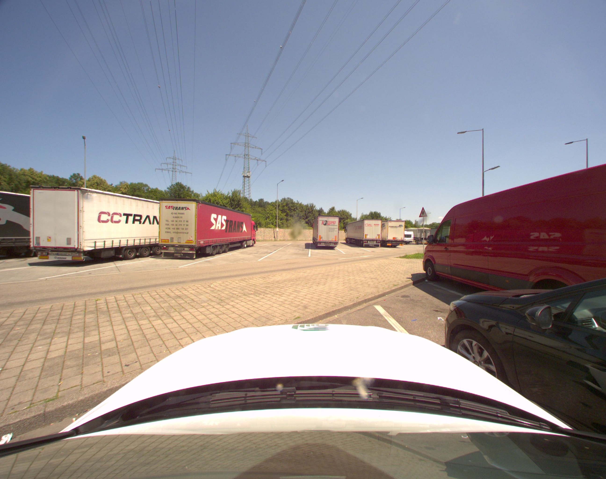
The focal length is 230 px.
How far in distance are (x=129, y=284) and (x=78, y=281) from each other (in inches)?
104

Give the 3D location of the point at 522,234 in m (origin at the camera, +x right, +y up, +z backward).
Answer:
(4.06, 0.07, -4.29)

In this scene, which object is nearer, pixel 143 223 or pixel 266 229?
pixel 143 223

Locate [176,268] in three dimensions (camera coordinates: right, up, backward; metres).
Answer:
(-6.86, -1.58, -11.94)

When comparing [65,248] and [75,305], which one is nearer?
[75,305]

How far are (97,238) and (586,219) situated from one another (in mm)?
17871

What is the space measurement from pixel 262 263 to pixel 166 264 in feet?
18.2

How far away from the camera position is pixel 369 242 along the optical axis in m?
32.1

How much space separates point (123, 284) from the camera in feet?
24.9

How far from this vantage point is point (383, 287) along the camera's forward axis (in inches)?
258

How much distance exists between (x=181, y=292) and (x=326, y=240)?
71.1ft

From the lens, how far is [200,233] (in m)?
15.5

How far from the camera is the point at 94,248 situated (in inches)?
481

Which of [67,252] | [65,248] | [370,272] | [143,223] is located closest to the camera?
[370,272]

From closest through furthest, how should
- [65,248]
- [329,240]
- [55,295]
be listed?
1. [55,295]
2. [65,248]
3. [329,240]

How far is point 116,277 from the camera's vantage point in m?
9.19

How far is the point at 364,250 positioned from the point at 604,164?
23642mm

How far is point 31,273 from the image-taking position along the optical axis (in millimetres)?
9818

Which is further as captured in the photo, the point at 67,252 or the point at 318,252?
the point at 318,252

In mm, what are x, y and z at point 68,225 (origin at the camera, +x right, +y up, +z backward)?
(-11967, 652, -11387)

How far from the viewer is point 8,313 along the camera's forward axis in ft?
13.7

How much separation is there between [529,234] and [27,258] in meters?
24.3

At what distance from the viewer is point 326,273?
29.0 ft
